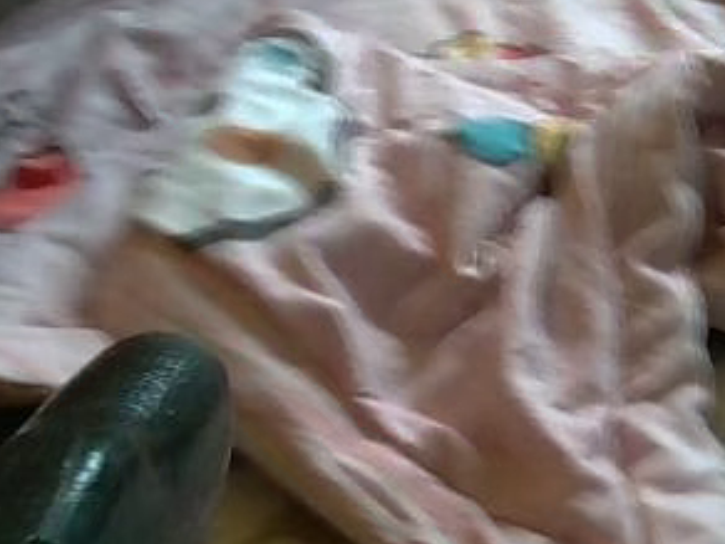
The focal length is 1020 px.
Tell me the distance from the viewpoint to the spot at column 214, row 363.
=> 10.1 cm
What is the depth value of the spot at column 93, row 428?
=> 7.8 cm
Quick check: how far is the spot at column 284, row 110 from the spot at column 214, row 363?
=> 37.9 cm
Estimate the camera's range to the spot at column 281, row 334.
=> 38.4 cm
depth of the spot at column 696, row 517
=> 34.9 cm
